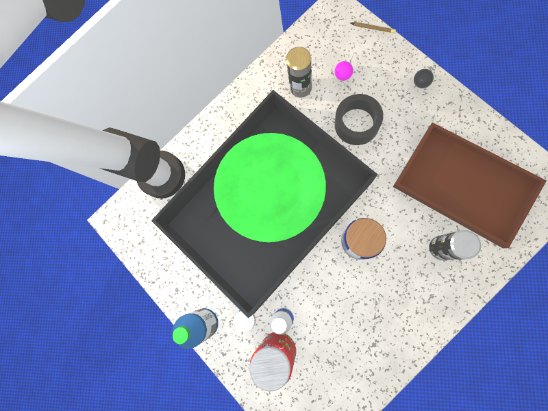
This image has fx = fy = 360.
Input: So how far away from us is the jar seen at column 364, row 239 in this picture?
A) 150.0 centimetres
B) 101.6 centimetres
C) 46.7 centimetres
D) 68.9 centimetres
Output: D
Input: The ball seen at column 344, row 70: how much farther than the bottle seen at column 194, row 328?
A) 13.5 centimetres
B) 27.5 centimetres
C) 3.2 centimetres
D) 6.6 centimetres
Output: A
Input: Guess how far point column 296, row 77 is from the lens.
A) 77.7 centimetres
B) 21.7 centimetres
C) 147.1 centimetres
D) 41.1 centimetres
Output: A
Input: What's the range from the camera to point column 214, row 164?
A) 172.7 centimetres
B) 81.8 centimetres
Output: B
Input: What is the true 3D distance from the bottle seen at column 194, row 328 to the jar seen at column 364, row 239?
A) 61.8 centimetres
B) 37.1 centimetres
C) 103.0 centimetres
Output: B
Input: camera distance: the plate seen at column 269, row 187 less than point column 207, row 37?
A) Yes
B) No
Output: A
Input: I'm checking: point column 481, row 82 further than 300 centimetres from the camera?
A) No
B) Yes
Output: A
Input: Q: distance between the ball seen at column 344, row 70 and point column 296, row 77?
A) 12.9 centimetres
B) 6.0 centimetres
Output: A
